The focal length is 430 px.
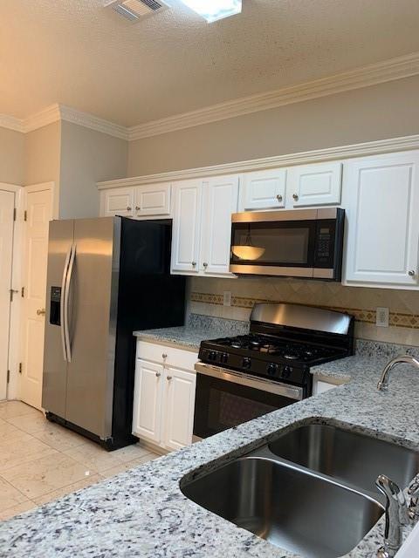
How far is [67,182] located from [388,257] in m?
2.80

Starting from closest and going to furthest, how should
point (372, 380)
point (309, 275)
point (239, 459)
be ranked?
1. point (239, 459)
2. point (372, 380)
3. point (309, 275)

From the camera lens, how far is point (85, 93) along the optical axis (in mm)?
3451

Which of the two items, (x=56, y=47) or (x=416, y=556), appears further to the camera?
(x=56, y=47)

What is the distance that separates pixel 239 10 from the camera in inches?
85.7

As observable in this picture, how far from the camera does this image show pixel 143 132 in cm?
421

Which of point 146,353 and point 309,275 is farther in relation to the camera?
point 146,353

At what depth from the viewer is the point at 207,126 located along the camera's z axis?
12.3ft

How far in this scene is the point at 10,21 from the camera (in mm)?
2451

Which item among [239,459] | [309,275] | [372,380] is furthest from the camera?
[309,275]

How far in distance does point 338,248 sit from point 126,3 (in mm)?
1723

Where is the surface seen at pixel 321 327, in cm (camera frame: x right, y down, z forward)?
(74, 32, 287)

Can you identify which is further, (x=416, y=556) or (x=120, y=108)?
(x=120, y=108)

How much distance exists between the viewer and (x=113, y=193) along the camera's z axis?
3.94 meters

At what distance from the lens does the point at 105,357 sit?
10.4 ft

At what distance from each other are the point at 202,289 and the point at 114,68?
1785 mm

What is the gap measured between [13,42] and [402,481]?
3.08m

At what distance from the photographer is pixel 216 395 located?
9.02ft

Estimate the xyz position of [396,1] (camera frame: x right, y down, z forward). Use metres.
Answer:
(0.91, -1.35, 2.11)

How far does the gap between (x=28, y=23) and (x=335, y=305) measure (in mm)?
2526

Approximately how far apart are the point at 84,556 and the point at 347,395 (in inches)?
52.0

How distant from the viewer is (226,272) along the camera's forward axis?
3084 mm

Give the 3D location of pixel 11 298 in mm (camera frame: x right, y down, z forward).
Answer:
(-1938, 193, 4250)
